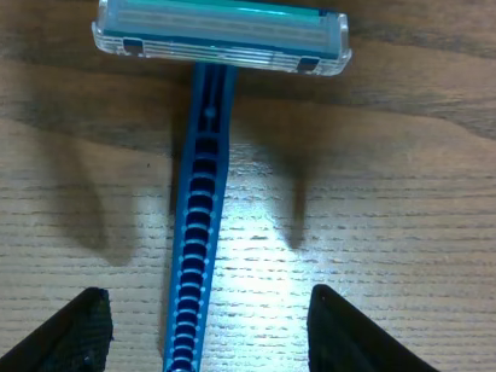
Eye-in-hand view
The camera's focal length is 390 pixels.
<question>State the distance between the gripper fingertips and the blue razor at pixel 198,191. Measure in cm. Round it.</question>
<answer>3 centimeters.</answer>
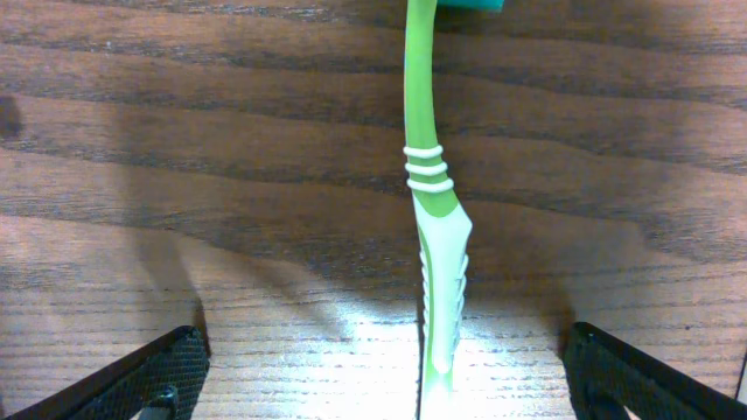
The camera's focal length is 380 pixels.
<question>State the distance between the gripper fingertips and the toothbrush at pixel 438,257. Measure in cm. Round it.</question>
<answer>3 centimeters.</answer>
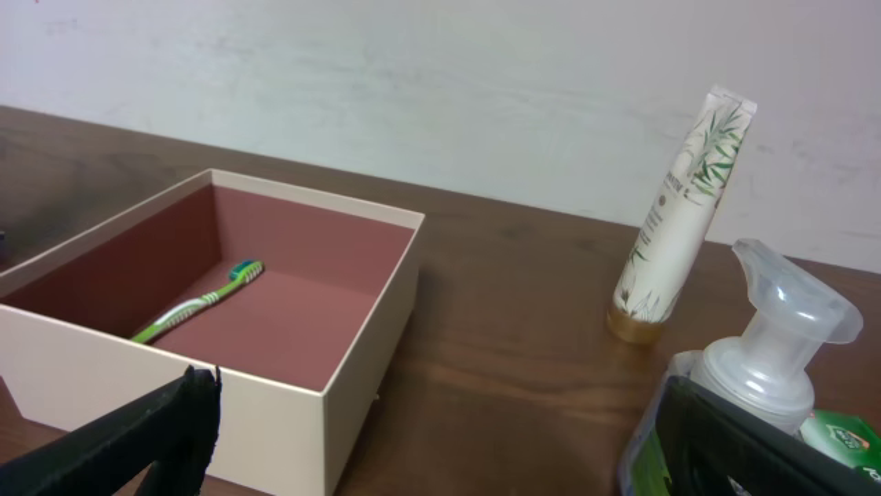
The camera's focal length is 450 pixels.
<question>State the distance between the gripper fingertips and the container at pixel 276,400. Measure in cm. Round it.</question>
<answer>13 centimeters.</answer>
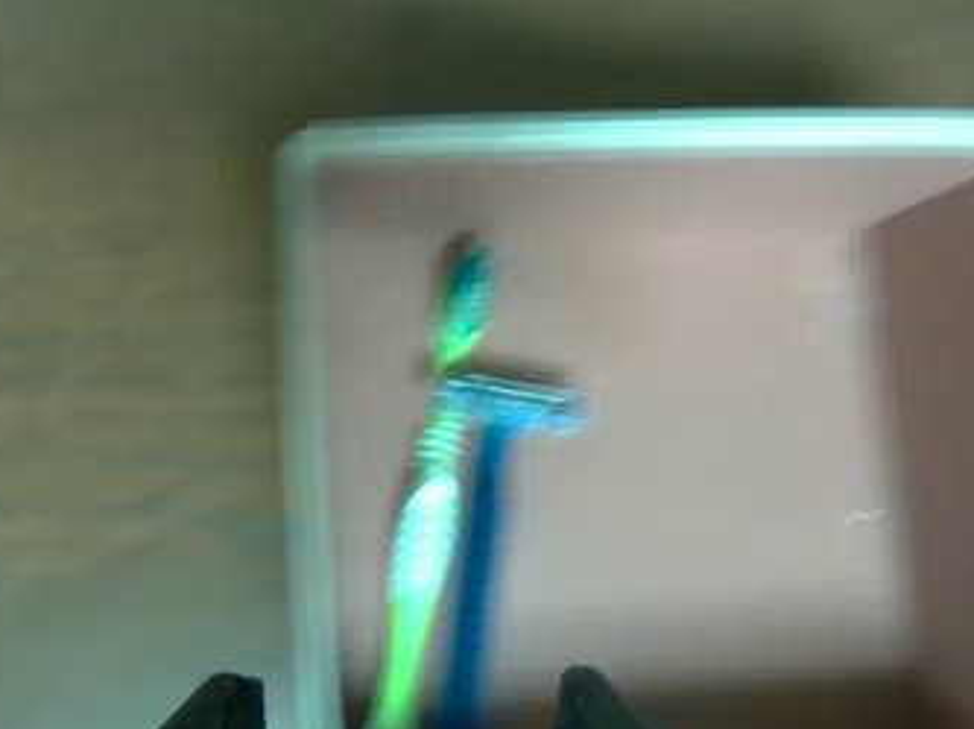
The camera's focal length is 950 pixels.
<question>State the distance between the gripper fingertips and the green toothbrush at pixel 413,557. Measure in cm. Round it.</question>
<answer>18 centimeters.</answer>
